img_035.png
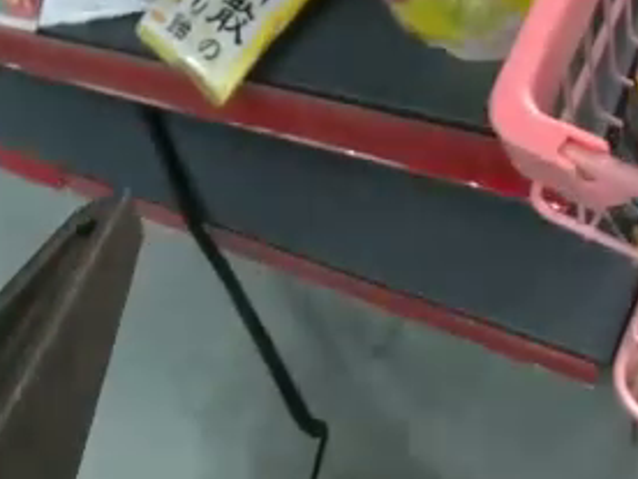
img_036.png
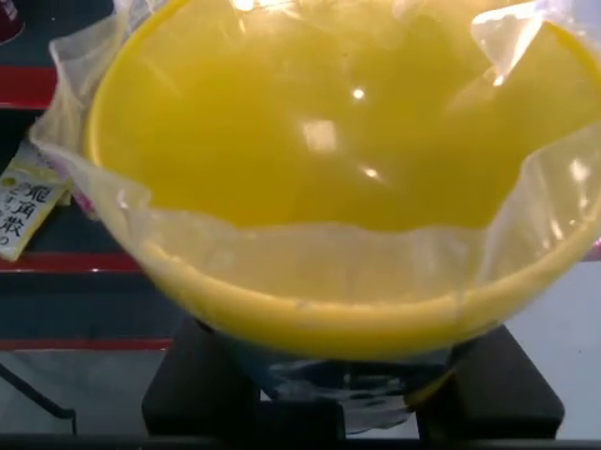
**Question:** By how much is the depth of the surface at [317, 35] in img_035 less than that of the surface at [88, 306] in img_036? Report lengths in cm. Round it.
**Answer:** 50 centimeters

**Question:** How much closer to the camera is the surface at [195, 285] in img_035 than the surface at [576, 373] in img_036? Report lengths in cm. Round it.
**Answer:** 18 centimeters

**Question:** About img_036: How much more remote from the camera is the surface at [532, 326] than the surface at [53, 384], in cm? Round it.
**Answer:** 28 centimeters

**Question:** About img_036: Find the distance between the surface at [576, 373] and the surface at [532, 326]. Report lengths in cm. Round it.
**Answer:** 18 centimeters

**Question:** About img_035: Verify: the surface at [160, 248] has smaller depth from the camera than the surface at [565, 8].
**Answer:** no

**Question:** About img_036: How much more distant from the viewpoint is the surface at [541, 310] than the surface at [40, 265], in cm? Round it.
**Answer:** 66 centimeters

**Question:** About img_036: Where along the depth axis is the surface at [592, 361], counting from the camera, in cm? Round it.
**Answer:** 134 centimeters

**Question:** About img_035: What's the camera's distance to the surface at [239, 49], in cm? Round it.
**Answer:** 56 centimeters

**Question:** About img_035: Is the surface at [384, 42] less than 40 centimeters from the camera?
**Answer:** no

